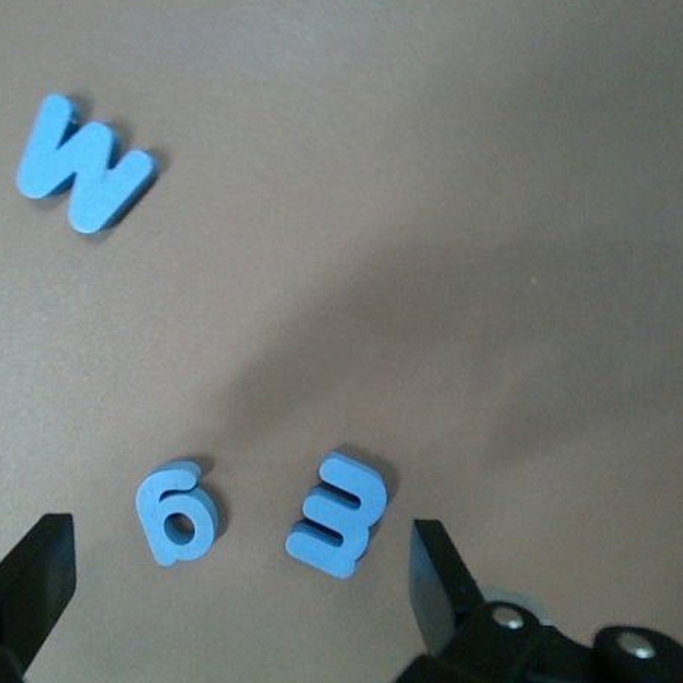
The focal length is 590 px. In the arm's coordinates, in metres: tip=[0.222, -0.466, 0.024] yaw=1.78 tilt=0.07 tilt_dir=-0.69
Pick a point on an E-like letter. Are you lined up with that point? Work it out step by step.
E-like letter: at (336, 513)
Going straight down, the gripper lands at: (254, 498)
Gap right in the picture: about 0.026 m
Gap up in the picture: about -0.001 m
Picture right, in the arm's axes = (cos(yaw), sin(yaw)) = (cos(1.78), sin(1.78)) = (-0.208, 0.978)
Picture up, in the arm's axes = (-sin(yaw), cos(yaw)) = (-0.978, -0.208)
Move = gap right * picture right + gap up * picture up = 0.026 * (-0.208, 0.978) + (-0.001) * (-0.978, -0.208) = (-0.004, 0.026) m
Goal = tip + move = (0.222, -0.466) + (-0.004, 0.026) = (0.218, -0.440) m
Distance to move = sqrt((-0.004)^2 + 0.026^2) = 0.026 m
Lined up (within 0.02 m)? 0.026 >= 0.02, so no
